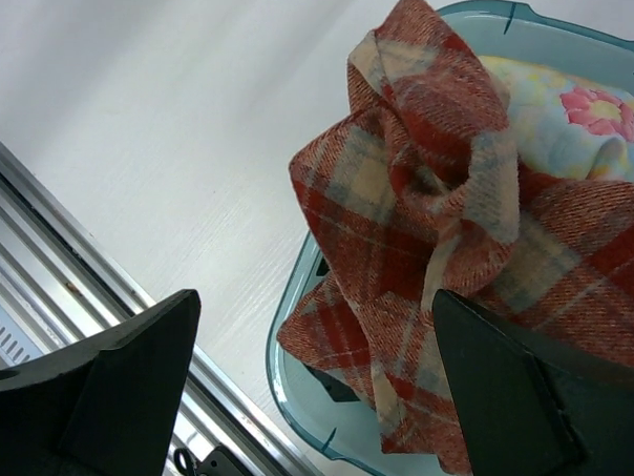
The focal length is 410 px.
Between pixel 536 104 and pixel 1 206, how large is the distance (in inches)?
21.33

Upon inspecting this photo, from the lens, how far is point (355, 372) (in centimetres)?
30.2

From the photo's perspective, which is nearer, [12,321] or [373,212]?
[373,212]

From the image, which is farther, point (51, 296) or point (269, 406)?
point (51, 296)

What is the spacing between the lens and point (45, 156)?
18.14 inches

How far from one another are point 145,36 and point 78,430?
0.48 metres

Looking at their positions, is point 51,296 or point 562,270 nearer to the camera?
point 562,270

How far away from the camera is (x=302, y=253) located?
32.0 centimetres

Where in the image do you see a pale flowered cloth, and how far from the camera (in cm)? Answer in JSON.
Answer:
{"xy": [578, 115], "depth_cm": 23.9}

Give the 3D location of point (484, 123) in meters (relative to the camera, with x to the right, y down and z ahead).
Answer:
(0.060, -0.041, 0.147)

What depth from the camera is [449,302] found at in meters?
0.13

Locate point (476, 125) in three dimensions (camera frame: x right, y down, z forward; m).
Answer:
(0.056, -0.040, 0.145)

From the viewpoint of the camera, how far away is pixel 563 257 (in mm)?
184

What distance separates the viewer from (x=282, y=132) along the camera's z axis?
16.35 inches

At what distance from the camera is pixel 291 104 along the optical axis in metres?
0.42

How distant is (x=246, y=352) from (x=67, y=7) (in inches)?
17.17

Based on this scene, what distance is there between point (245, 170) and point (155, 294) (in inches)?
6.24

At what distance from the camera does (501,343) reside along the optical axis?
94mm
